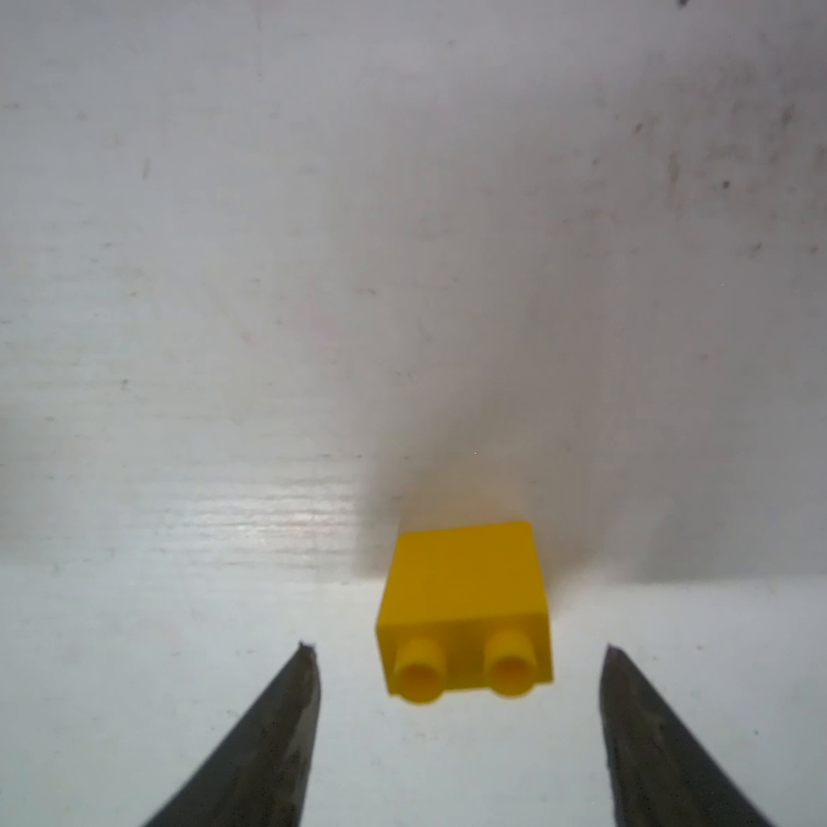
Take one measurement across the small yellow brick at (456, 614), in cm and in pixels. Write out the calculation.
Actual span ≈ 3.2 cm
Edge pixels: (376, 623), (547, 605)
Span in pixels = √((547 − 376)² + (623 − 605)²) = 172 px
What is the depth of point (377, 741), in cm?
13.4
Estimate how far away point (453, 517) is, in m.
0.112
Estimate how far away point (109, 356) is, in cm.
9.9
